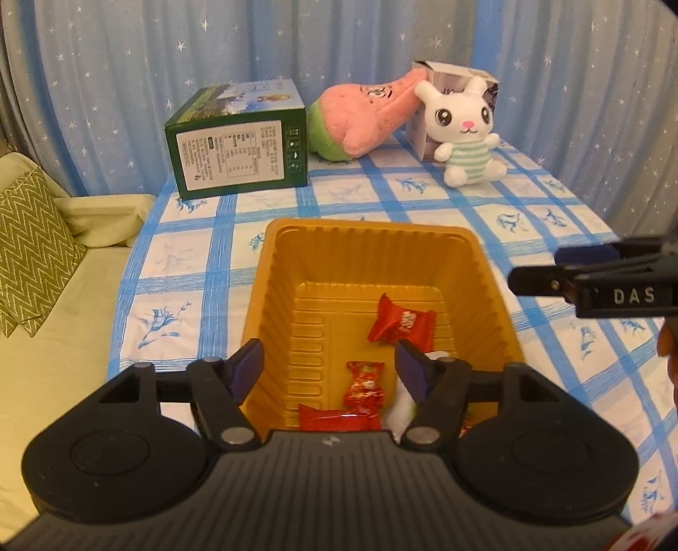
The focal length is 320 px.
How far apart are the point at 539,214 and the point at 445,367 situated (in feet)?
1.632

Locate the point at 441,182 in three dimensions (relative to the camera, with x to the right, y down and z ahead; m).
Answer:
(0.189, -0.146, 0.502)

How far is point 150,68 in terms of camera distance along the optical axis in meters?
0.636

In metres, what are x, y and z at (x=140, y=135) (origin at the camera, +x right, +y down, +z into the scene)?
(-0.595, -0.415, 0.794)

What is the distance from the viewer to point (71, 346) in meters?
0.607

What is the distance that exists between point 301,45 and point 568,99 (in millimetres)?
728

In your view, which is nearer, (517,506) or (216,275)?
(517,506)

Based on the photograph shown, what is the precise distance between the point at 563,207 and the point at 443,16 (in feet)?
1.558

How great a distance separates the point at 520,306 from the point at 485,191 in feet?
0.819

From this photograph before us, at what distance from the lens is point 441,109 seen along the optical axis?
43.6 centimetres

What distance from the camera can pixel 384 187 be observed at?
0.482 m

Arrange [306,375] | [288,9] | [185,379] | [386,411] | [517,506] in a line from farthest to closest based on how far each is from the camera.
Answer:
[288,9], [306,375], [386,411], [185,379], [517,506]

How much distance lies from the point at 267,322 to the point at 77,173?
116.5 centimetres

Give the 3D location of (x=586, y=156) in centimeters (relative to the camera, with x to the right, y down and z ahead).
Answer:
(81.2, -35.3, 70.6)

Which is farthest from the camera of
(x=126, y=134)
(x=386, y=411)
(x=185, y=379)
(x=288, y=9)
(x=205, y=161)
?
(x=126, y=134)

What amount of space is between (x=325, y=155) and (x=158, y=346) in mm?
408

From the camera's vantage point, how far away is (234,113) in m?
0.380

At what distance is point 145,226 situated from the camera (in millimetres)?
403

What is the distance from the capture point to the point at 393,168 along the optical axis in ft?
1.737

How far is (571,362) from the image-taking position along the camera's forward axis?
26.3 cm

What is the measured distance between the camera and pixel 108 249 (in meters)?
0.861

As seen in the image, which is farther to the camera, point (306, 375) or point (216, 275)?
point (216, 275)

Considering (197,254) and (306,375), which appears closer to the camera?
(306,375)
